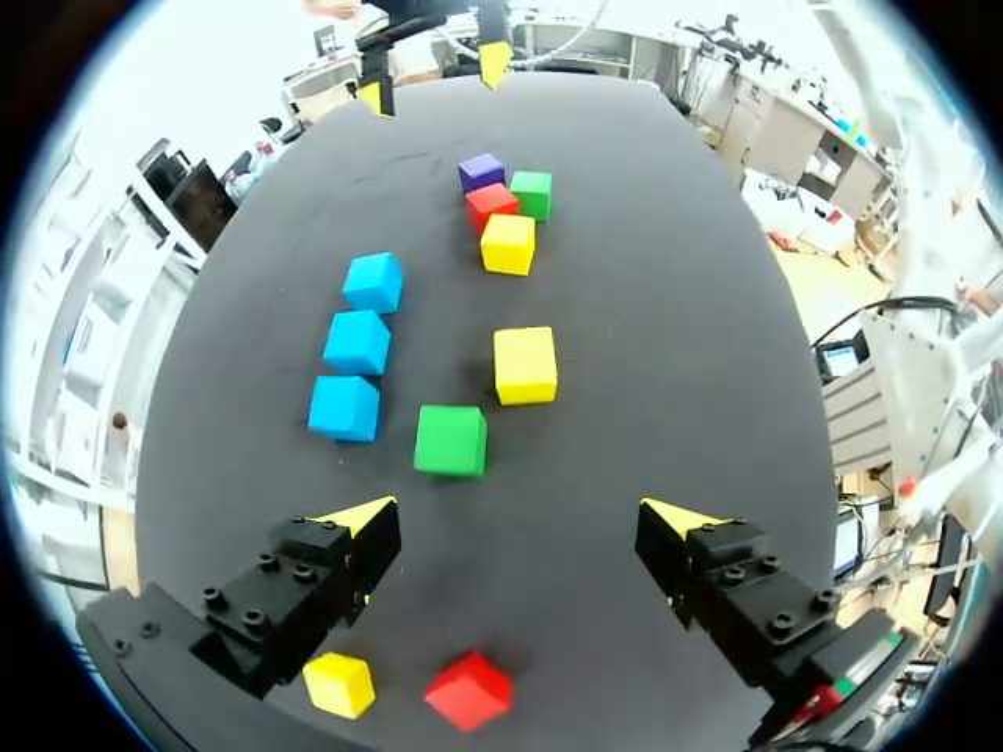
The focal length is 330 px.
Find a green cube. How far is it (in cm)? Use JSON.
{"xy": [450, 447], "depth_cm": 15.1}
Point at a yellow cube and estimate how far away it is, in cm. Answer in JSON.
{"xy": [524, 351], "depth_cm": 16.7}
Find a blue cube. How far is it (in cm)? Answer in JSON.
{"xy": [347, 400], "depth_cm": 16.2}
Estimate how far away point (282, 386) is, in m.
0.200
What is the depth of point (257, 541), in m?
0.158
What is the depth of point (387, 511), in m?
0.098
